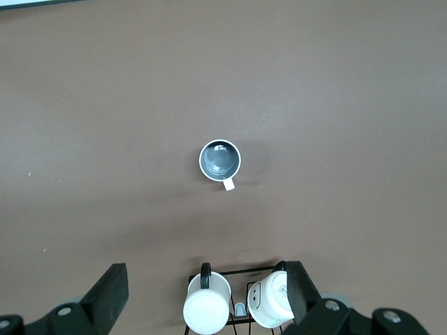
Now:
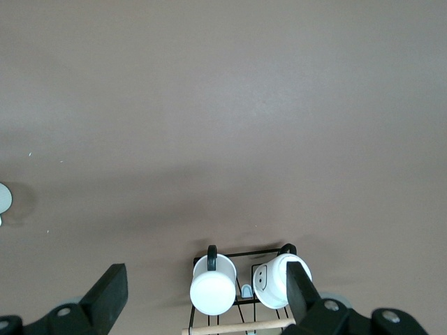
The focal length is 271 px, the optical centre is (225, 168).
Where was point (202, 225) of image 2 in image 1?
[197, 242]
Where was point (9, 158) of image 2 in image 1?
[9, 178]
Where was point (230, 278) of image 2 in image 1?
[223, 296]
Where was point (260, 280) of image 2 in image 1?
[254, 299]
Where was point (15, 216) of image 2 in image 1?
[13, 234]
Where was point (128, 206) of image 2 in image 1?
[124, 224]
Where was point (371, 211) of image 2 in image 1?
[366, 227]
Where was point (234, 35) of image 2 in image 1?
[226, 59]
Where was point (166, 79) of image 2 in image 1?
[161, 100]
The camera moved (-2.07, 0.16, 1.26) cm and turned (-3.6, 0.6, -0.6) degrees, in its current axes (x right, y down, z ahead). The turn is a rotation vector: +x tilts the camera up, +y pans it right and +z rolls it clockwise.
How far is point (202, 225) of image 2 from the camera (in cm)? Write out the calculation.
Same point in image 1: (197, 242)
Lens distortion: small
With the camera's turn undone = (197, 242) rotated by (3.6, -0.6, 0.6) degrees = (194, 224)
Shift in x = 194 - 202 = -8 px, too small to triangulate
Depth by eye ≈ 64.2 cm
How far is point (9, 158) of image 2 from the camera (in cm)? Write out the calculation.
Same point in image 1: (9, 178)
Lens distortion: small
With the camera's turn undone = (9, 178) rotated by (3.6, -0.6, 0.6) degrees = (4, 159)
Shift in x = 4 - 9 = -5 px, too small to triangulate
Depth by eye ≈ 60.9 cm
